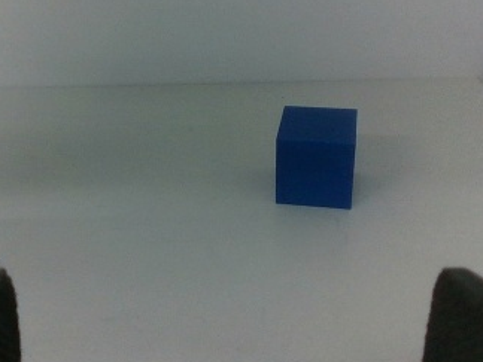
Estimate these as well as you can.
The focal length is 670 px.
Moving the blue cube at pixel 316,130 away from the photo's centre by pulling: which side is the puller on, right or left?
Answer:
right
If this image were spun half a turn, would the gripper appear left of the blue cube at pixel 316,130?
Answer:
no
